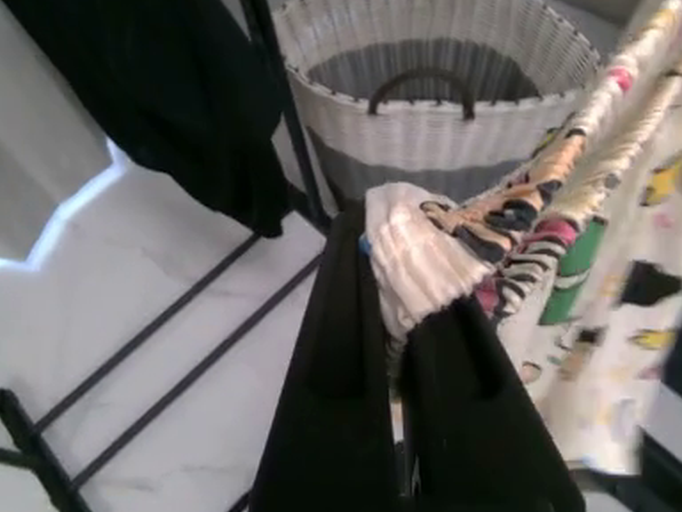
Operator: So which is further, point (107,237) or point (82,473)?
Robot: Point (107,237).
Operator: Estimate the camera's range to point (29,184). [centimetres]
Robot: 127.7 cm.
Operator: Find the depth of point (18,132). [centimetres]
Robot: 119.5 cm.
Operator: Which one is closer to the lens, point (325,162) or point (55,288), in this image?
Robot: Point (325,162).
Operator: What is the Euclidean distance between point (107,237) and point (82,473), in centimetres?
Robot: 48.9 cm.
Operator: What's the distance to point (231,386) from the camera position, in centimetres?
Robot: 108.4 cm.
